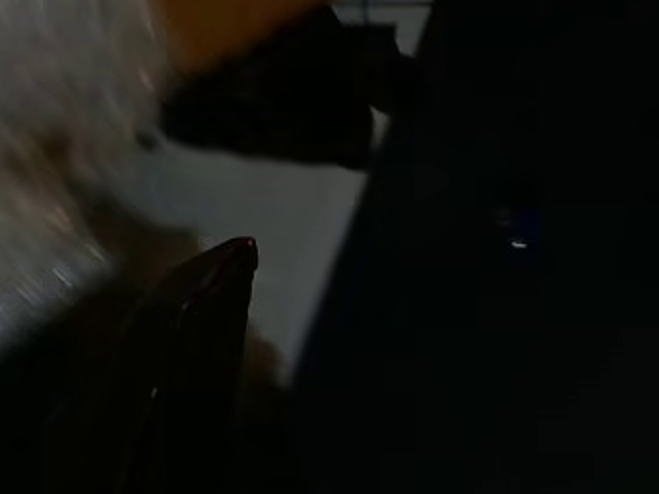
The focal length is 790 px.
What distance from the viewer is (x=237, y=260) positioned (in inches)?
4.18

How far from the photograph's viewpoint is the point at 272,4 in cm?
37.0

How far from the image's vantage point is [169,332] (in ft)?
0.287

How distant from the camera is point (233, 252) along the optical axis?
0.107 m
